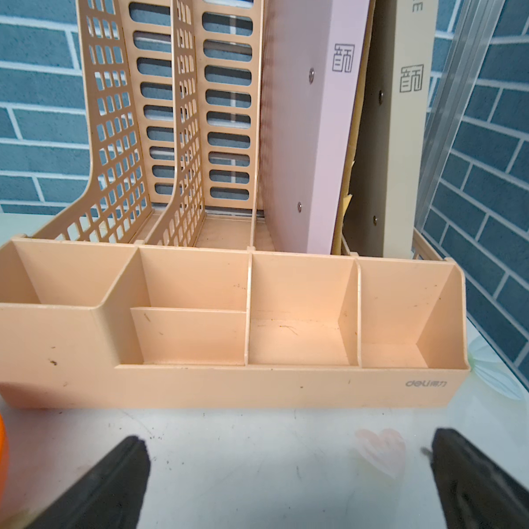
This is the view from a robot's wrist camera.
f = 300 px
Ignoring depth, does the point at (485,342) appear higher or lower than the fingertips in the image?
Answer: higher
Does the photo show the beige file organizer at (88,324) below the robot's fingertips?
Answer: no
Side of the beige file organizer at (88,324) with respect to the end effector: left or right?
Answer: left
